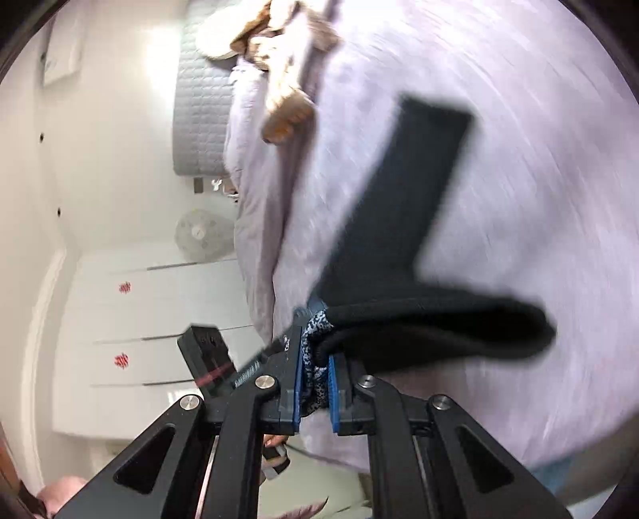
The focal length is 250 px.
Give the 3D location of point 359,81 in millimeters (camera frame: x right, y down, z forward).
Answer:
(55, -234, 231)

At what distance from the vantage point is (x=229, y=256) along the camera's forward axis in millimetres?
2215

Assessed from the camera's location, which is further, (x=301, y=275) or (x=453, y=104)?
(x=301, y=275)

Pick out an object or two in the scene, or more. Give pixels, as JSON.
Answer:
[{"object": "bed", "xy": [519, 160]}]

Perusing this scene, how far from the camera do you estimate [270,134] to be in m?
0.385

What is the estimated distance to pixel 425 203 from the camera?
0.640 ft

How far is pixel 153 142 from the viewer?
1370mm

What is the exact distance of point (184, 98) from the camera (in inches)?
45.17

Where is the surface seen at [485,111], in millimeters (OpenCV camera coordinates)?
(122, -115, 114)

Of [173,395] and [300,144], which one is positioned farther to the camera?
[173,395]

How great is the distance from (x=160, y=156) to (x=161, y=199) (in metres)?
0.395

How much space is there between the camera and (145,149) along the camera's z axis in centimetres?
138.0

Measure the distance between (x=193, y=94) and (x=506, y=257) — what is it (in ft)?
5.852

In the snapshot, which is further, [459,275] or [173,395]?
[173,395]

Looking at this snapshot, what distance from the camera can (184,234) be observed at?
6.401 ft

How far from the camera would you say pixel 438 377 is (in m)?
0.194

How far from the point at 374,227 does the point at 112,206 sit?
2.311 metres

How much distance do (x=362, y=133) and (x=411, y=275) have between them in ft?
0.577
